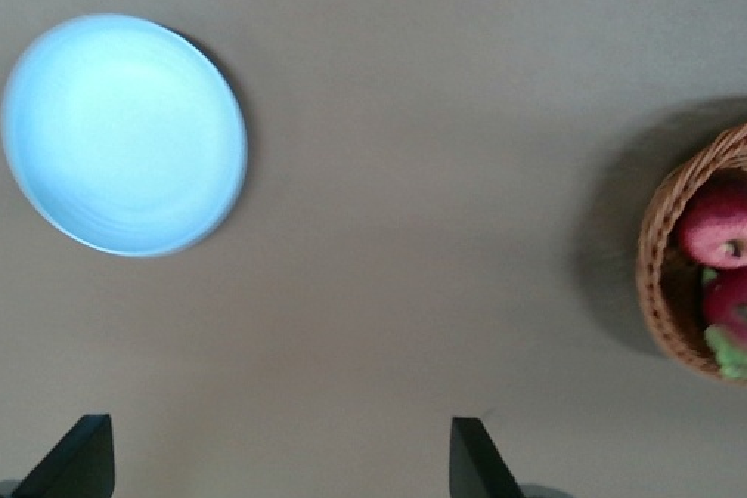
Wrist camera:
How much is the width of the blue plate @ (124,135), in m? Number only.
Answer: 0.202
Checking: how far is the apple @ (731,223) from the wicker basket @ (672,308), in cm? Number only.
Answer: 10.0
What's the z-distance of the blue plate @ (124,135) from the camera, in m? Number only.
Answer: 0.492
